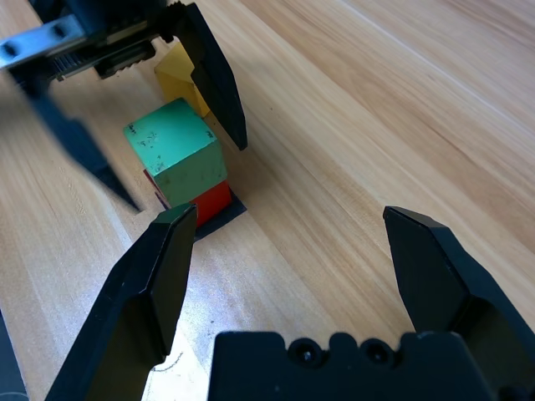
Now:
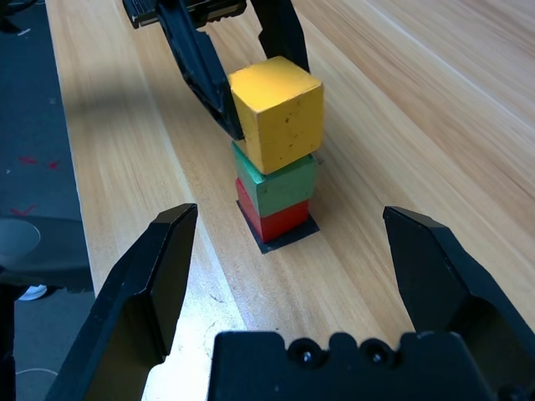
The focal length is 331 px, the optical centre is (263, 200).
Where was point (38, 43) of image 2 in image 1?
out of view
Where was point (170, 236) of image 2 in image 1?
on the gripper
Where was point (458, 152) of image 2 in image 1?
[378, 106]
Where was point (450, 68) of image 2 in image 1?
[364, 18]
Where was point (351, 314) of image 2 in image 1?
[286, 292]
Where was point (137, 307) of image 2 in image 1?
on the gripper
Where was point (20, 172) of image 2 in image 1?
out of view
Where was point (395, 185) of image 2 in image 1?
[320, 150]
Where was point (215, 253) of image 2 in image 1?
hidden
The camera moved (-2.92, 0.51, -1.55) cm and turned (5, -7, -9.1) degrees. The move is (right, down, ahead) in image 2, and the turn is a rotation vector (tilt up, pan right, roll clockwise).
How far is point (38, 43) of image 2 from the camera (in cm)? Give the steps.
Same point in image 1: out of view, so can't triangulate
Estimated depth: about 178.1 cm
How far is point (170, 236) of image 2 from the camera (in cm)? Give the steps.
Same point in image 1: it moves with the camera, so can't triangulate
Estimated depth: about 9.9 cm
